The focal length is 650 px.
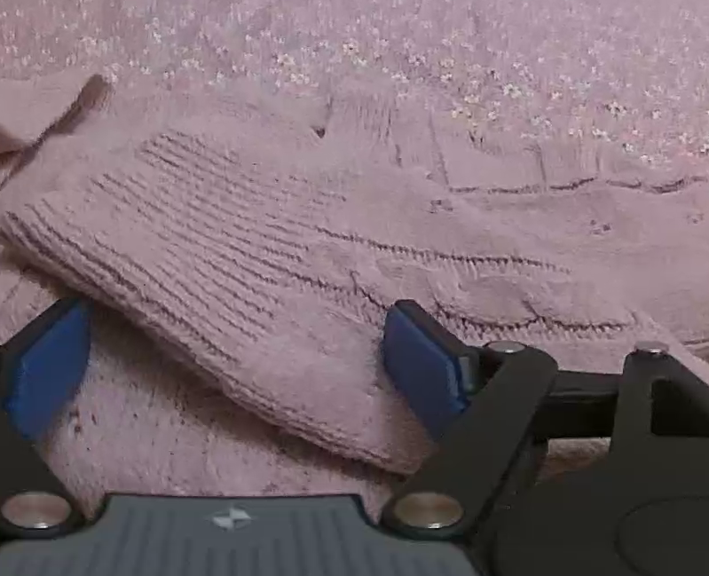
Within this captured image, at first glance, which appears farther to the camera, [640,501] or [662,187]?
[662,187]

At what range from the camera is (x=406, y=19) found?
19.59 inches

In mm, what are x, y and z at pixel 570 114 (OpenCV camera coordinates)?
(132, -98, 375)

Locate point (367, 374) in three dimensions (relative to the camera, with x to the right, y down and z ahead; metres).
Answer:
(0.003, 0.019, 0.145)

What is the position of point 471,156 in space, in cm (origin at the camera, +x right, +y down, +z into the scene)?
(5.7, -6.1, 31.0)

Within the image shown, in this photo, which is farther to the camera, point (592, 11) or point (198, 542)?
point (592, 11)

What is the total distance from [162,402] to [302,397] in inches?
1.24

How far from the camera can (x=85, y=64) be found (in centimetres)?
37.4

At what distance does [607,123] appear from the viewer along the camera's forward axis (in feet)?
1.22

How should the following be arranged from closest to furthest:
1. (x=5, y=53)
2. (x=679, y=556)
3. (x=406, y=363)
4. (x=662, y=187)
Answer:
(x=679, y=556), (x=406, y=363), (x=662, y=187), (x=5, y=53)

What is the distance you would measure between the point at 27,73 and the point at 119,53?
0.06 meters

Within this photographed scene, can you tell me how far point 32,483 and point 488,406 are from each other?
5.6 centimetres

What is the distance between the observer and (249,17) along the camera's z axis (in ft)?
1.53

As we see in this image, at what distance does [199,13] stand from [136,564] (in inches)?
19.21

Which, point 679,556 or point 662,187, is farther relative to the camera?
point 662,187

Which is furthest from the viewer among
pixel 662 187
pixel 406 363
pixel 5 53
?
pixel 5 53

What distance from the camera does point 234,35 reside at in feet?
1.40

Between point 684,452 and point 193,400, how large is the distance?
10.5 centimetres

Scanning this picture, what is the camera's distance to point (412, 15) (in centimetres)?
50.6

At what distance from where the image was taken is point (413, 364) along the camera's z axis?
5.00 inches

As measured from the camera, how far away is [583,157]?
1.042ft

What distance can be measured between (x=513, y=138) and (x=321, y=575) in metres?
0.31

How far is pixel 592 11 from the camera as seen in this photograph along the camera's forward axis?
0.58 metres
